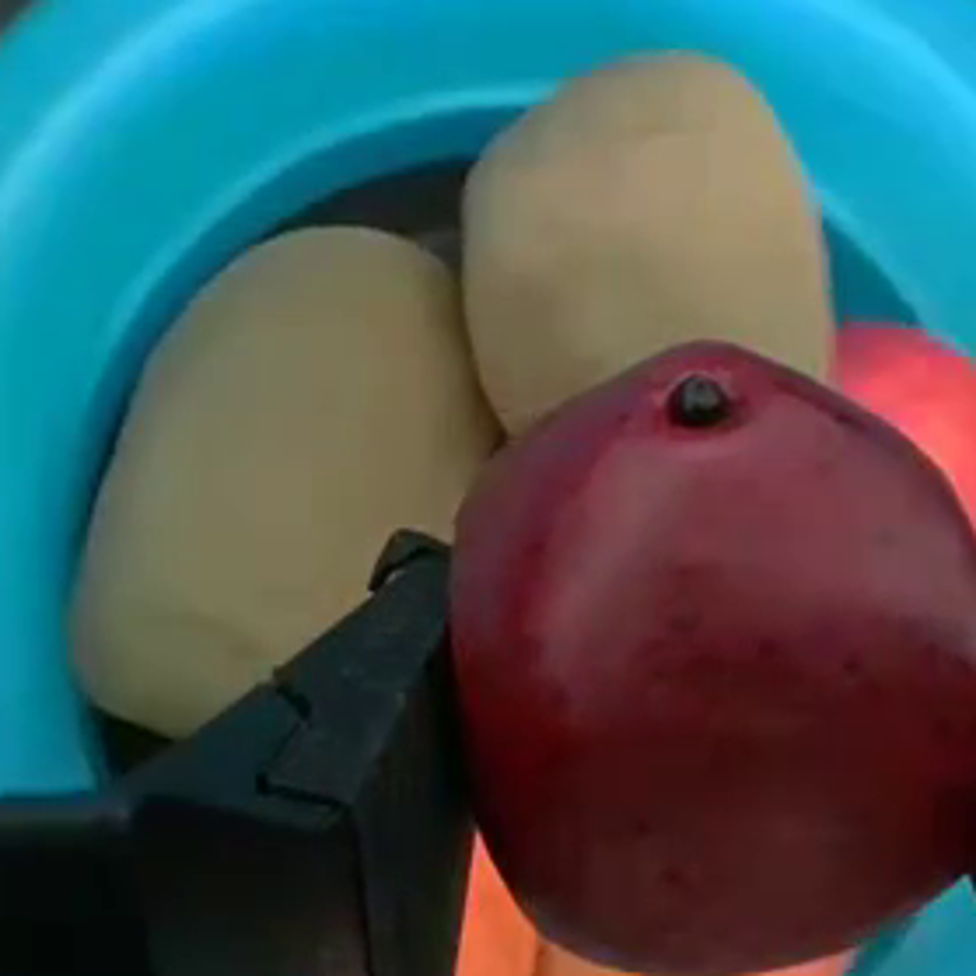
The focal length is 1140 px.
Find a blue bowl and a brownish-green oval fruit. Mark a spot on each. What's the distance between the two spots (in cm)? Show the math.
Blue bowl: at (306, 33), depth ~ 14.6 cm
Brownish-green oval fruit: at (306, 439), depth ~ 13.5 cm
Offset across the image ~ 5.2 cm
Depth offset = 14.6 - 13.5 = 1.1 cm
Straight-line distance = sqrt(offset across the image**2 + depth offset**2) = sqrt(5.2**2 + 1.1**2) = 5.3 cm
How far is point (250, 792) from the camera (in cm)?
6.1
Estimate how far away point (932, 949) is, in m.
0.160
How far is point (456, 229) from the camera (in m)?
0.173
